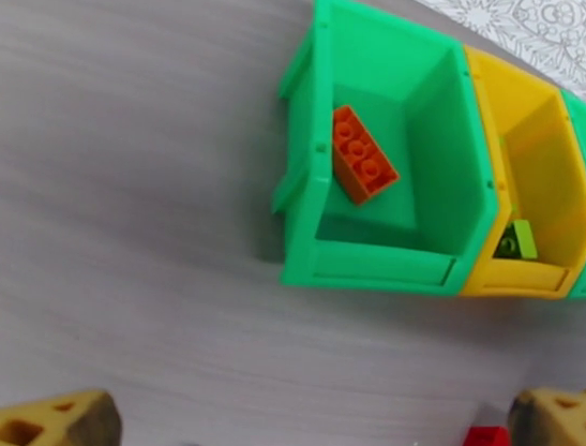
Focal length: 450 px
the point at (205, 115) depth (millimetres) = 297
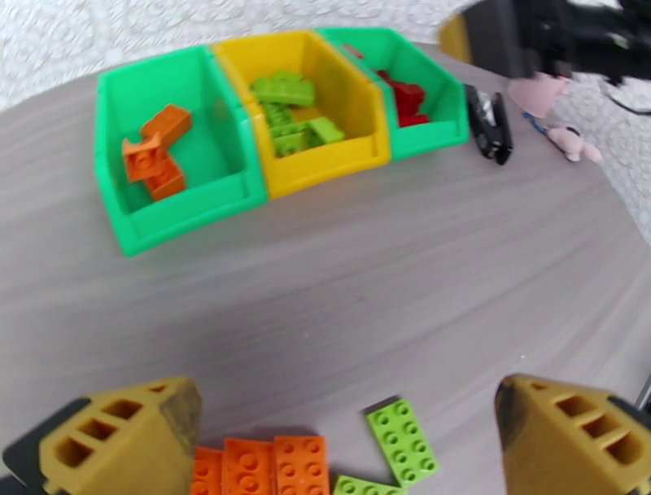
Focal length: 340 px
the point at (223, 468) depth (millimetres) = 162
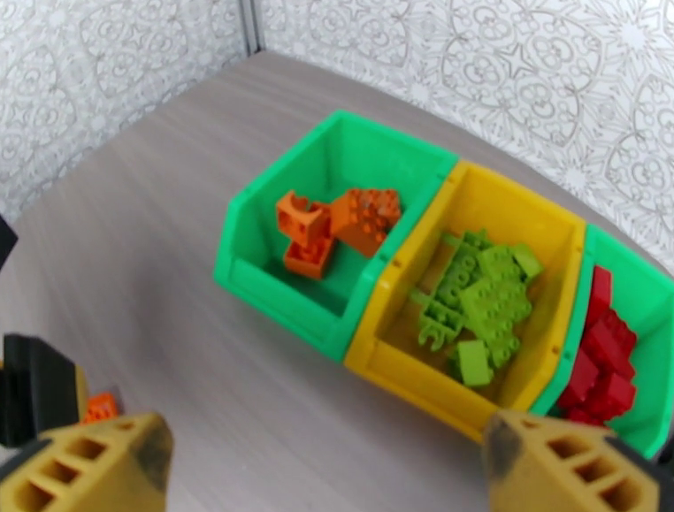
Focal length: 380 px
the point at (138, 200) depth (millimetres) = 373
